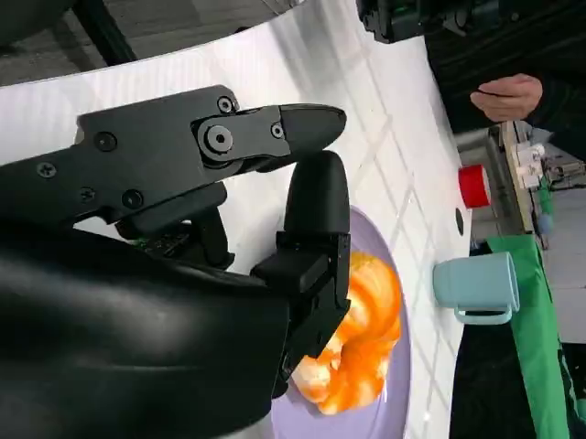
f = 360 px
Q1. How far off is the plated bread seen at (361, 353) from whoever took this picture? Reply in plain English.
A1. The photo places the plated bread seen at (361, 353) at a depth of 28.9 cm.

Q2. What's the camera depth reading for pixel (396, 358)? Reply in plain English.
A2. Looking through the camera, pixel (396, 358) is about 38.3 cm away.

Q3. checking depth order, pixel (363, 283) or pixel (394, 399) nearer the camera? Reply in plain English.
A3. Between pixel (363, 283) and pixel (394, 399), the one more in the foreground is pixel (363, 283).

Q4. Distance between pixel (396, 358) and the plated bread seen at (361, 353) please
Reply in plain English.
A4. Measured in 3D, the distance from pixel (396, 358) to the plated bread seen at (361, 353) is 11.7 cm.

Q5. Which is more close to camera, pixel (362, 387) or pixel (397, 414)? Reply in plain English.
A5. Out of pixel (362, 387) and pixel (397, 414), closest to the camera is pixel (362, 387).

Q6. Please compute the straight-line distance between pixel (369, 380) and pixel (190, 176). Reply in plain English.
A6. The distance of pixel (369, 380) from pixel (190, 176) is about 26.3 cm.

